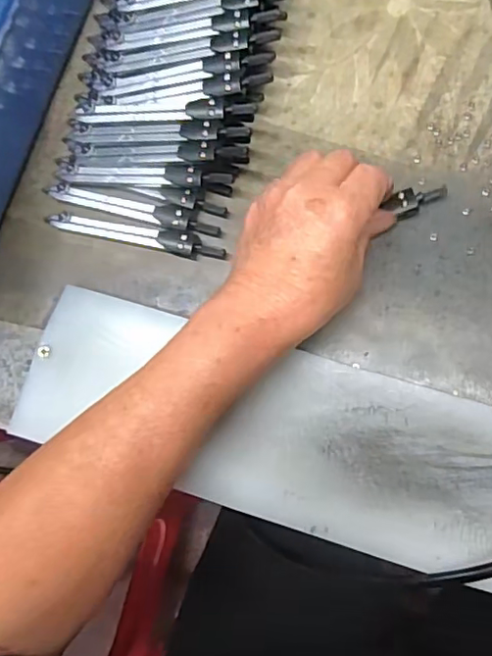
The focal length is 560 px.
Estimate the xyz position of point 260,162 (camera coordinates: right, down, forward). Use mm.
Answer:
(12, -102, 357)

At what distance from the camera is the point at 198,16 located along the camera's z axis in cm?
35.1

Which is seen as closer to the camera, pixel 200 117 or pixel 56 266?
pixel 200 117

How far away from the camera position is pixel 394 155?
33.8 centimetres

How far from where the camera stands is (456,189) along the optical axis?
0.324 m

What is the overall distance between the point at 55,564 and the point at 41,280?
7.17 inches

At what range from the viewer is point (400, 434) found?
29.7cm

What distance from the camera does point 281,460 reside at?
0.305m

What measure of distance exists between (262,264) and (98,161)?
145 millimetres

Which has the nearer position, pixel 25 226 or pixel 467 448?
pixel 467 448

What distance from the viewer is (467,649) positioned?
38.8 centimetres

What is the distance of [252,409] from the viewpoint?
309mm

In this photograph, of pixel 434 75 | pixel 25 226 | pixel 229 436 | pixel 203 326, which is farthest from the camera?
pixel 25 226

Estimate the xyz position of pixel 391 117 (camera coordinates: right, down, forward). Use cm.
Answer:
(9.2, -12.8, 34.2)

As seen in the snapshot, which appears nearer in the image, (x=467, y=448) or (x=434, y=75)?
(x=467, y=448)

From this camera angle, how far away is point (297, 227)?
27.1 cm

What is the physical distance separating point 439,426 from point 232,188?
18.7 centimetres

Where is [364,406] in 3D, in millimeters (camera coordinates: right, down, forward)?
(67, 44, 304)

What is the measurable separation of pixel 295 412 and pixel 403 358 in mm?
68

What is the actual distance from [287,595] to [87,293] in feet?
0.836

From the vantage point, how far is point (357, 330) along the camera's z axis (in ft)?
1.054

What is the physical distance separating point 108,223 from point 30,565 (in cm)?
20.0

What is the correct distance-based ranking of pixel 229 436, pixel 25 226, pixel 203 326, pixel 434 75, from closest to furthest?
pixel 203 326 < pixel 229 436 < pixel 434 75 < pixel 25 226
